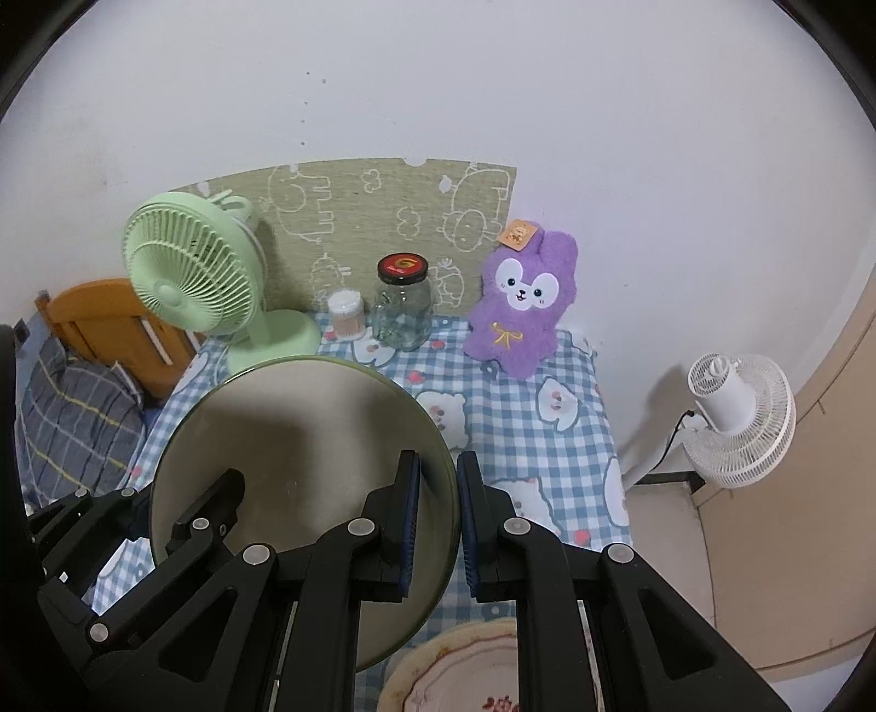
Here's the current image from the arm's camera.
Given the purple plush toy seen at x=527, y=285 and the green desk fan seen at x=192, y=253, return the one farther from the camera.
purple plush toy

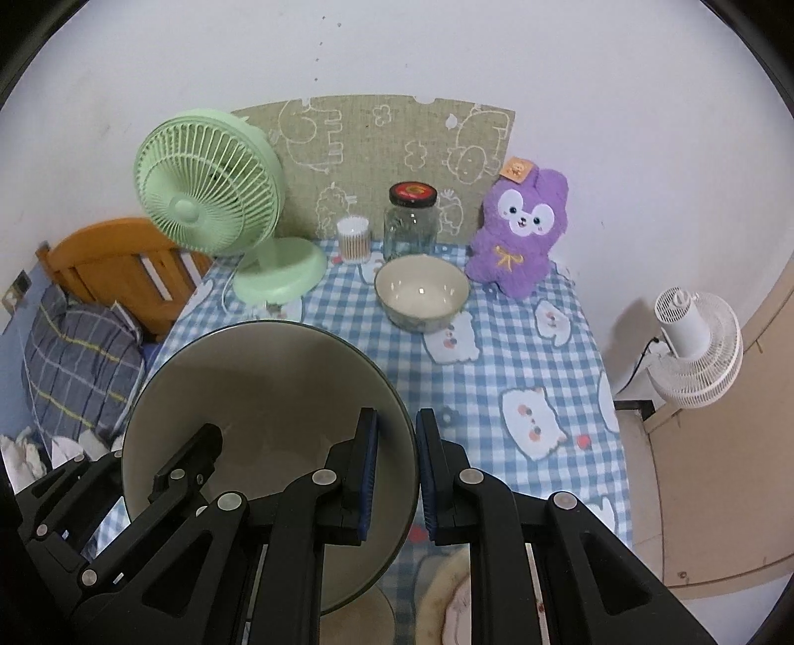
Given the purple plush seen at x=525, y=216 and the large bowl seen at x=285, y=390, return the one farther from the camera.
purple plush

